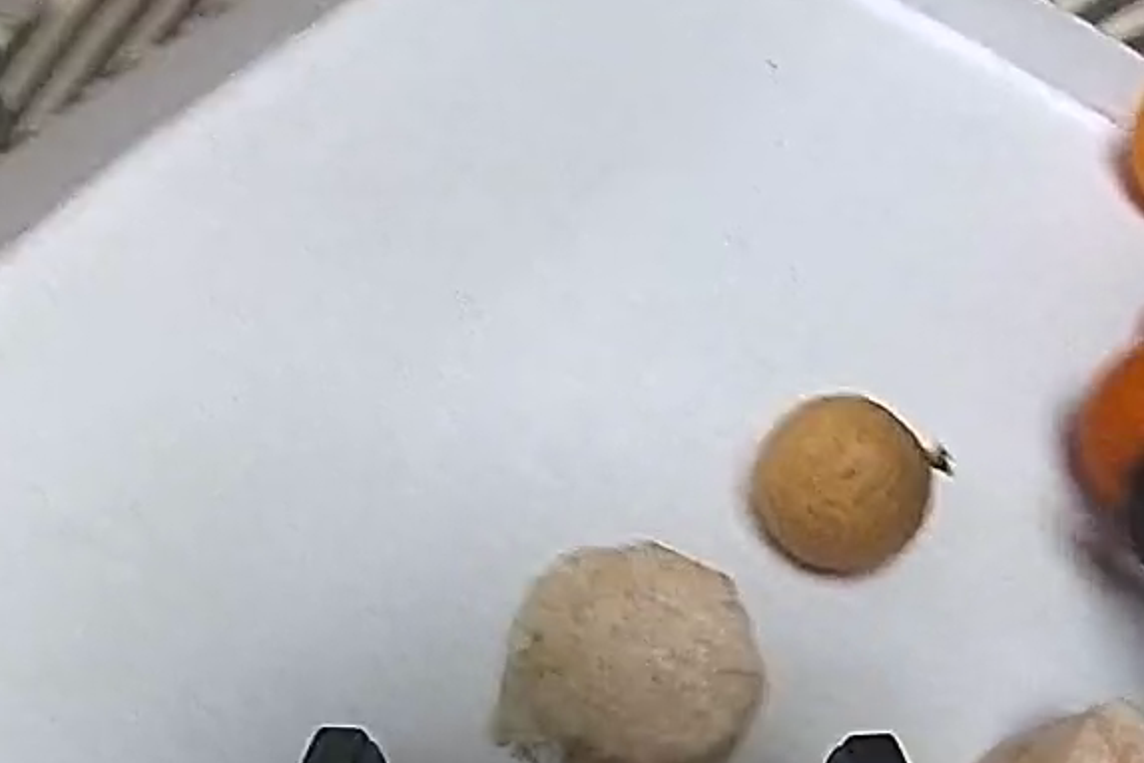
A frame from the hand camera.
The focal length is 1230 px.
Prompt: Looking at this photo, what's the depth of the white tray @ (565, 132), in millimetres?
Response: In camera coordinates, the white tray @ (565, 132) has a depth of 212 mm.

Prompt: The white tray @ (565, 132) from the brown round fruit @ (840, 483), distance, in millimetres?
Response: From the white tray @ (565, 132) to the brown round fruit @ (840, 483) it is 92 mm.

